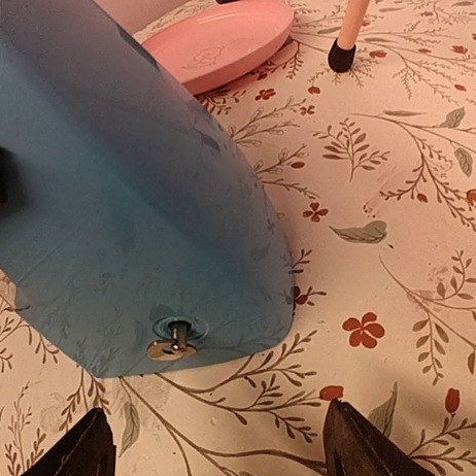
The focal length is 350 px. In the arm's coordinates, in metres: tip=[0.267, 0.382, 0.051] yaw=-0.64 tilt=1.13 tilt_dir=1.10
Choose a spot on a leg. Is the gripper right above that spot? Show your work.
Leg: pixel (342, 52)
Going straight down, the gripper lands at: (257, 438)
Offset right in the picture ≈ 0.097 m
Offset up in the picture ≈ 0.229 m
Picture right, in the arm's axes = (cos(yaw), sin(yaw)) = (cos(-0.64), sin(-0.64)) = (0.802, -0.597)
Picture up, in the arm's axes = (-sin(yaw), cos(yaw)) = (0.597, 0.802)
Move = offset right * picture right + offset up * picture up = 0.097 * (0.802, -0.597) + 0.229 * (0.597, 0.802) = (0.215, 0.126) m
Goal = tip + move = (0.267, 0.382) + (0.215, 0.126) = (0.482, 0.508) m
Distance to move = sqrt(0.215^2 + 0.126^2) = 0.249 m
Lined up (within 0.02 m)? 0.249 >= 0.02, so no
